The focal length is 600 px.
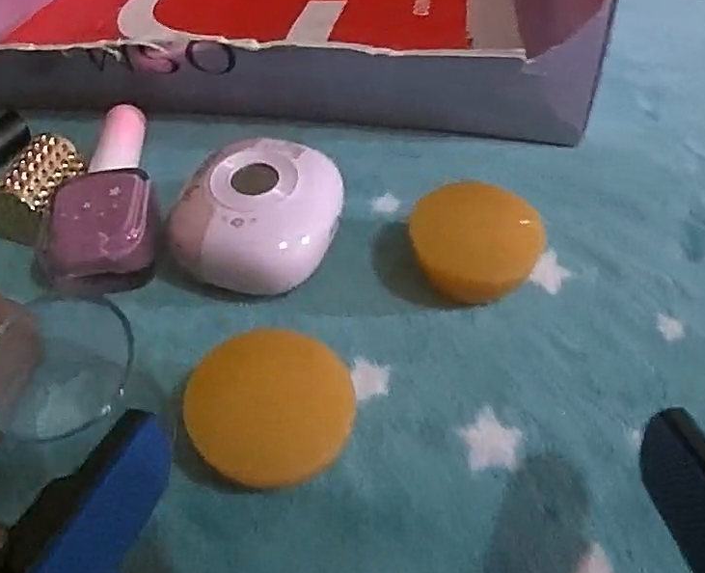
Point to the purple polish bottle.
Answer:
(105, 205)

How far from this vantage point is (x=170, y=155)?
20.5cm

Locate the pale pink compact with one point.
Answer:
(259, 230)

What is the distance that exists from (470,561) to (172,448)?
0.07m

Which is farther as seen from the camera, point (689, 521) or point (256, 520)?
point (256, 520)

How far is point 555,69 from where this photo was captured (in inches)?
6.99

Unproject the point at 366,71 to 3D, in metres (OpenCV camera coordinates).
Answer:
(0.004, -0.071, 0.186)

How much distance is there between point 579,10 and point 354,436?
7.30 inches

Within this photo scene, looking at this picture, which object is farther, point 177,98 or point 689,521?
point 177,98

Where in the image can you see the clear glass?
(62, 375)

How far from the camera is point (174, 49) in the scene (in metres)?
0.18

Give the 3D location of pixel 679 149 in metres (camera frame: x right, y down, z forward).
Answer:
(0.131, -0.054, 0.207)

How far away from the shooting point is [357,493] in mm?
129

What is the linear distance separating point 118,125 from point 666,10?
32.2cm

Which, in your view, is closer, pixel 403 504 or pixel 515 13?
pixel 403 504

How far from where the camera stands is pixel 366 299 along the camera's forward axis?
0.16 meters

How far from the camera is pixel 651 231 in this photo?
179 mm

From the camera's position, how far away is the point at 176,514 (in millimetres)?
125

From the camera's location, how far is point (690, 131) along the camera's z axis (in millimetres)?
217

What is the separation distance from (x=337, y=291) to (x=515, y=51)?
9.4 cm
